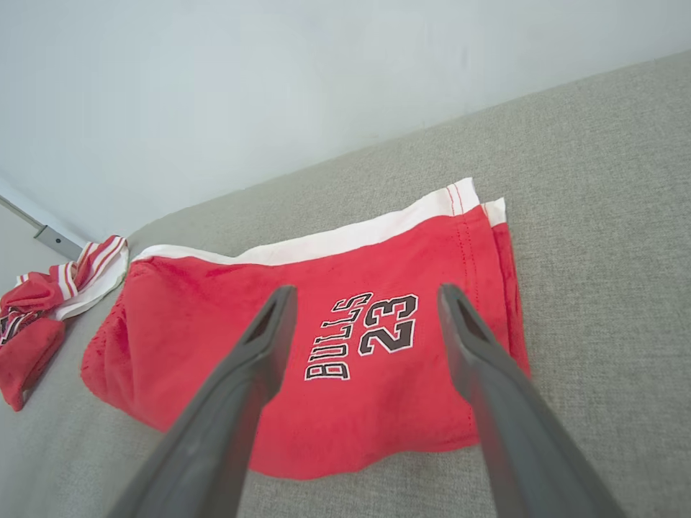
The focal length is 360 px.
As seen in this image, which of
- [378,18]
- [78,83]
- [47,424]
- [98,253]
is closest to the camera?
[47,424]

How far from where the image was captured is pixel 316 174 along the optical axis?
1.259 ft

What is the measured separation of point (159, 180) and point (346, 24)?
1.631 feet

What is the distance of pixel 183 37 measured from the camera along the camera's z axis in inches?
19.00

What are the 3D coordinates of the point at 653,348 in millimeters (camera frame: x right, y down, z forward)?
(123, 36, 127)

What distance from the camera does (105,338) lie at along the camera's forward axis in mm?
254

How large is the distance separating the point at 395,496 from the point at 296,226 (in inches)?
8.70

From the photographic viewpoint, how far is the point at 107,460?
0.255 m

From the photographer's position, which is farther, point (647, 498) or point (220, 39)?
point (220, 39)

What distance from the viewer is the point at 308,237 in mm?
267

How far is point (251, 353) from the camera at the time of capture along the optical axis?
8.2 cm

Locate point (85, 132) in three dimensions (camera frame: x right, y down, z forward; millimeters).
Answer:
(-479, -233, 672)

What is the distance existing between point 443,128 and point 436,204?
0.484 feet

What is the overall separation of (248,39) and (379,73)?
0.176m

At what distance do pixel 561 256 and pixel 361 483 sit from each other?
0.146 meters

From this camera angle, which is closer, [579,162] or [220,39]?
[579,162]

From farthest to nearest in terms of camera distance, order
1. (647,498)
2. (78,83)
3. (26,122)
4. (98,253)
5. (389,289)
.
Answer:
1. (26,122)
2. (78,83)
3. (98,253)
4. (389,289)
5. (647,498)

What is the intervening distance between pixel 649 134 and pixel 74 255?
117.5 centimetres

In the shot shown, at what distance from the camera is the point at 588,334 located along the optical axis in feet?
0.468

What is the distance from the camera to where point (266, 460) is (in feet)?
0.527

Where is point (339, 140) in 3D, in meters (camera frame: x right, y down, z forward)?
(-0.009, -0.182, 0.542)

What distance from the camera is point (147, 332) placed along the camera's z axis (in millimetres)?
230

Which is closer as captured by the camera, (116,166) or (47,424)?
(47,424)
